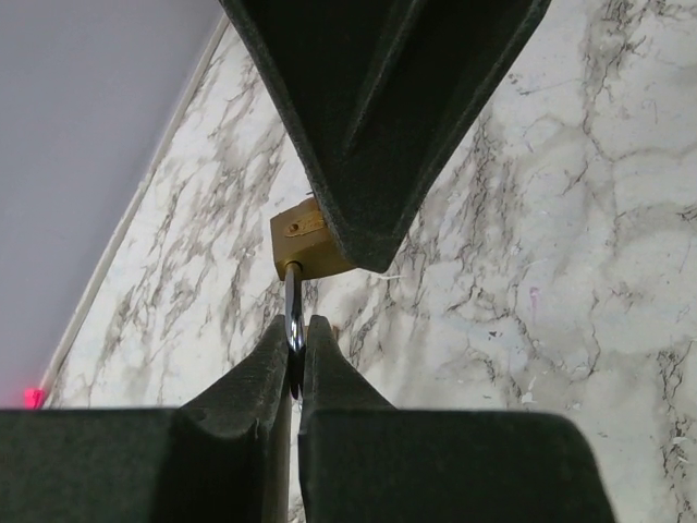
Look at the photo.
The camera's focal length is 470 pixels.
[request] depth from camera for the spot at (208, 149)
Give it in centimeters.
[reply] 57.7 cm
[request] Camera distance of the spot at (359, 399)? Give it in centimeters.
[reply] 8.2 cm
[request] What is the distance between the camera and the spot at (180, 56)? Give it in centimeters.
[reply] 66.1 cm
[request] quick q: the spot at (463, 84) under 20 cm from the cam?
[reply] yes
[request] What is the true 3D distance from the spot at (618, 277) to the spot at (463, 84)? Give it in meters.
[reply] 0.243 m
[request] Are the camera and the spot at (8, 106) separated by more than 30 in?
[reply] no
